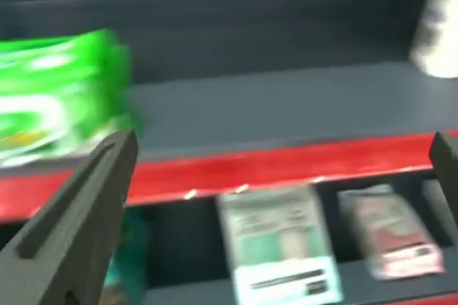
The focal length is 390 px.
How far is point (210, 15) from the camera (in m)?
0.620
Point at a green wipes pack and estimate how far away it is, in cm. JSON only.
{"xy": [2, 103], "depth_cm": 32.8}
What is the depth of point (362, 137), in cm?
40.7
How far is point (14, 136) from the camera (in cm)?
35.5
